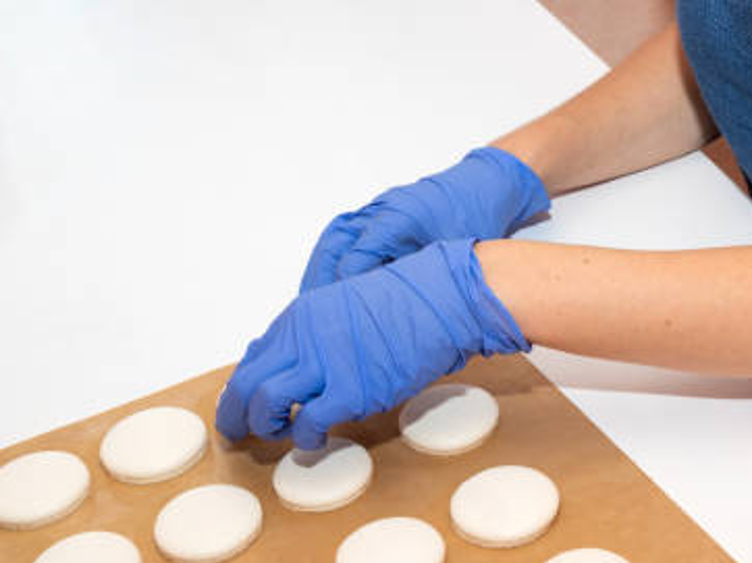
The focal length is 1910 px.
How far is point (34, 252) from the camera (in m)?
1.156
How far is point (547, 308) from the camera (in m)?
1.012
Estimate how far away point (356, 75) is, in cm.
130.1
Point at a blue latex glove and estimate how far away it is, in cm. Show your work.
Position in the image: (366, 347)
Edge pixels: (217, 418), (487, 289)
Size in the image = √((487 - 217)² + (418 - 289)²) = 299 px
Actual size ≈ 15.6 cm
Depth = focal length · actual size / size in the image = 1910 · 15.6 / 299 = 99.7 cm
